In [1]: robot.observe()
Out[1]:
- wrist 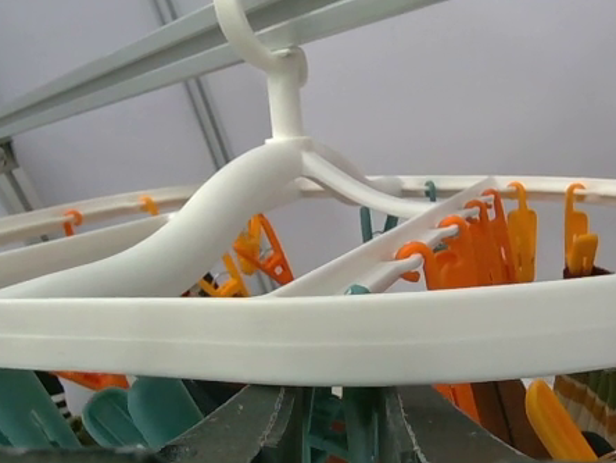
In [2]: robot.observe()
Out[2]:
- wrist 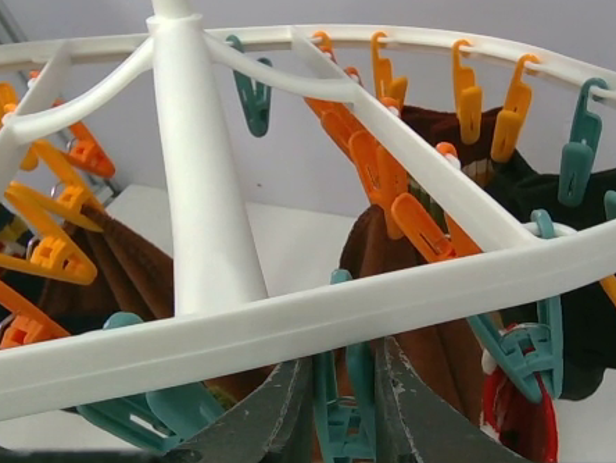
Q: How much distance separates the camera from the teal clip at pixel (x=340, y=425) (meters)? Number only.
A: 0.146
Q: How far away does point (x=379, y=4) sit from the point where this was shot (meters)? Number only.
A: 0.546
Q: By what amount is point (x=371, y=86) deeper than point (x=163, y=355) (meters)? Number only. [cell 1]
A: 0.556
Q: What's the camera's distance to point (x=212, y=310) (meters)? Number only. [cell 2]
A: 0.118
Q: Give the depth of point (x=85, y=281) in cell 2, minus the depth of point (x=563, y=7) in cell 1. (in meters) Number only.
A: -0.191
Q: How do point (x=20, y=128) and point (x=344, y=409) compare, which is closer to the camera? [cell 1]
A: point (x=344, y=409)
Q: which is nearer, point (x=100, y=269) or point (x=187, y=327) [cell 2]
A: point (x=187, y=327)
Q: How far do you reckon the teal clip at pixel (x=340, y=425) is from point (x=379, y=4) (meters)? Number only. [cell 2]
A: 0.490
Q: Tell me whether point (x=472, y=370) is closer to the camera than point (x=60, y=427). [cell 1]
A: Yes.
